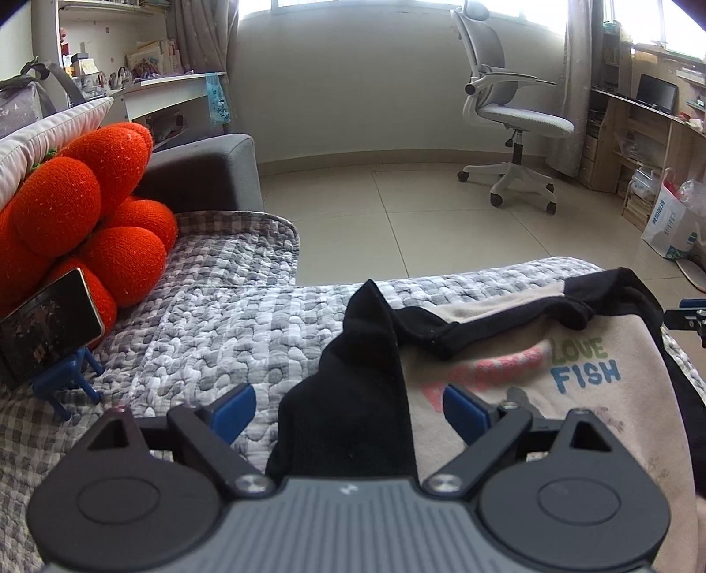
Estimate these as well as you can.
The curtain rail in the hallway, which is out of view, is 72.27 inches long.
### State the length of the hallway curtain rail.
The hallway curtain rail is 72.27 inches long.

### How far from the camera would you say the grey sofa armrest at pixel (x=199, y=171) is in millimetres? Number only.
490

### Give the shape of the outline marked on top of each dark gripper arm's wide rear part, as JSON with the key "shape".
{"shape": "oval"}

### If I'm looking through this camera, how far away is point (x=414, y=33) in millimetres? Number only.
1395

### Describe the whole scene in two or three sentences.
A gripper with two dark arms and blue-tipped fingers is held over a checked, quilted cover with a black and beige garment lying on it. A bright plush cushion and a phone on a small stand are to the left. Behind them is a tiled floor with an office chair, desks and a curved wall under bright windows.

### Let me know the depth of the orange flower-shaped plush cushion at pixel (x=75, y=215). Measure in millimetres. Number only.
267

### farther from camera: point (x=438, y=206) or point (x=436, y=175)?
point (x=436, y=175)

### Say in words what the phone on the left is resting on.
The phone is resting on a small blue stand shaped like a little chair.

